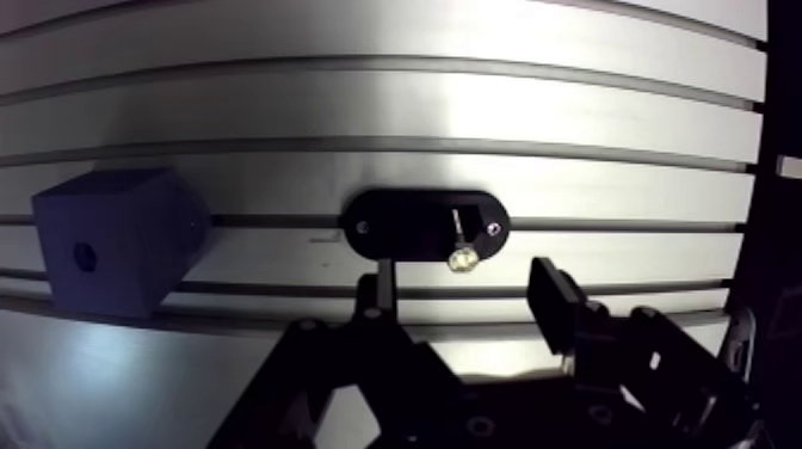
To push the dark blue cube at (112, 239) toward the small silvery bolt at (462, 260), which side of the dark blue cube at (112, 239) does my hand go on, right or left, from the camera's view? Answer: left
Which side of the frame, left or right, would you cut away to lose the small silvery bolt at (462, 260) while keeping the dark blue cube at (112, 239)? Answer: right
